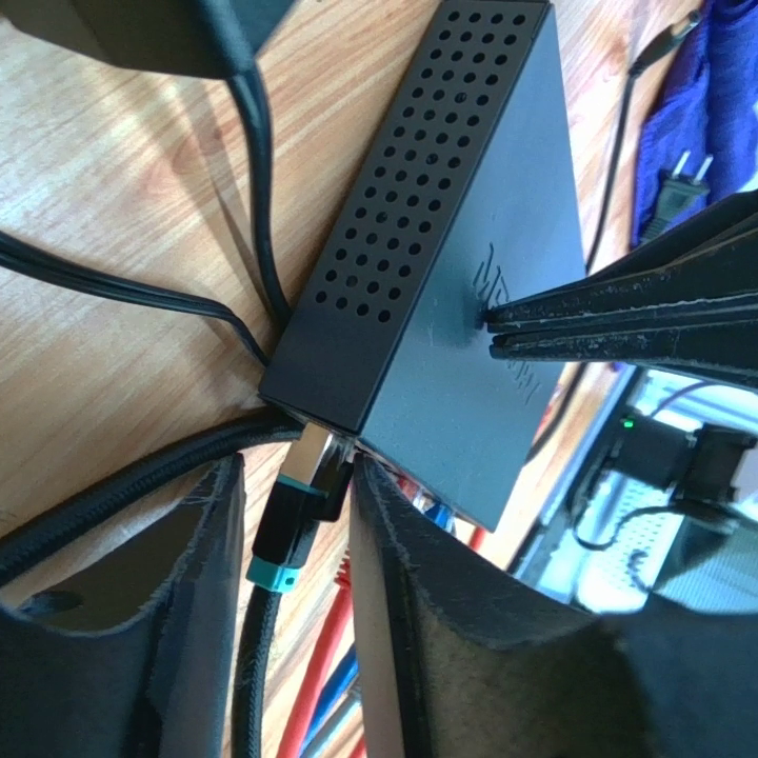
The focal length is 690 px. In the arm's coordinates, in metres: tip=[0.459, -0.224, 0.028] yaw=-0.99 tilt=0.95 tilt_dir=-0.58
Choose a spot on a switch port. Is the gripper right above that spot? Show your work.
Switch port: pixel (337, 434)
Spot straight below the gripper: (296, 472)
Gap right in the picture ≈ -0.002 m
Gap up in the picture ≈ 0.016 m
Picture right, in the arm's axes = (cos(yaw), sin(yaw)) = (cos(-0.99), sin(-0.99)) = (0.549, -0.836)
Picture up, in the arm's axes = (-sin(yaw), cos(yaw)) = (0.836, 0.549)
Move = gap right × picture right + gap up × picture up = -0.002 × (0.549, -0.836) + 0.016 × (0.836, 0.549) = (0.012, 0.010) m
New position = tip + move = (0.459, -0.224) + (0.012, 0.010) = (0.471, -0.214) m
Length of the move = √(0.012² + 0.010²) = 0.016 m
Lined up (within 0.02 m)? 0.016 < 0.02, so yes
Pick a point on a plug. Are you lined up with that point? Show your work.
Plug: pixel (292, 534)
Spot straight below the gripper: (296, 472)
Gap right in the picture ≈ -0.012 m
Gap up in the picture ≈ -0.004 m
Picture right, in the arm's axes = (cos(yaw), sin(yaw)) = (cos(-0.99), sin(-0.99)) = (0.549, -0.836)
Picture up, in the arm's axes = (-sin(yaw), cos(yaw)) = (0.836, 0.549)
Move = gap right × picture right + gap up × picture up = -0.012 × (0.549, -0.836) + (-0.004) × (0.836, 0.549) = (-0.010, 0.008) m
New position = tip + move = (0.459, -0.224) + (-0.010, 0.008) = (0.449, -0.216) m
Length of the move = √((-0.010)² + 0.008²) = 0.013 m
Lined up (within 0.02 m)? 0.013 < 0.02, so yes
